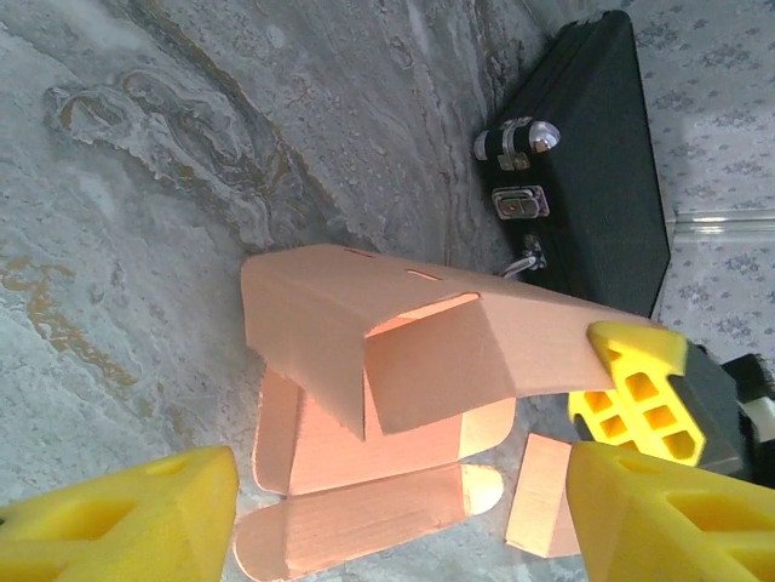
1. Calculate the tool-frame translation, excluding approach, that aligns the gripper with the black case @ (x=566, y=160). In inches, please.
4.6 inches to the right and 0.5 inches up.
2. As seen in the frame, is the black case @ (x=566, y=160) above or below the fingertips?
Above.
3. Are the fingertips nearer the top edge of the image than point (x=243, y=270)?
No.
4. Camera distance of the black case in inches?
13.1 inches.
